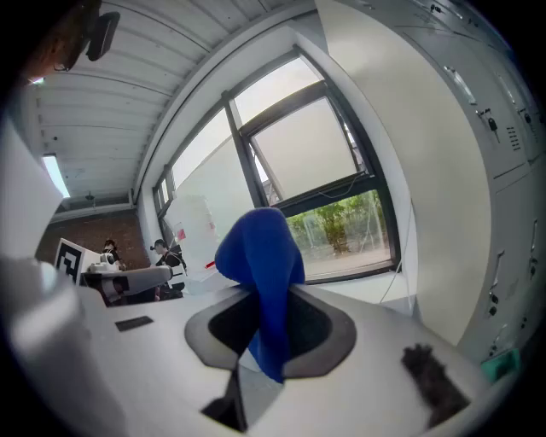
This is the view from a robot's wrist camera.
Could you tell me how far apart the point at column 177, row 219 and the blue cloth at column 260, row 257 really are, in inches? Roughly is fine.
32
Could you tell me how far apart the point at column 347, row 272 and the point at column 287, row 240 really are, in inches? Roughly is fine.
42
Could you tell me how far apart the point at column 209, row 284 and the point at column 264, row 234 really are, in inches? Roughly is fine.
28
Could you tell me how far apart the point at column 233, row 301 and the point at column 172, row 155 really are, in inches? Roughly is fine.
105
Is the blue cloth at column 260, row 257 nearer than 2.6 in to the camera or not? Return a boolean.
false
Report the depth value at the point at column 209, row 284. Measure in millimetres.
624
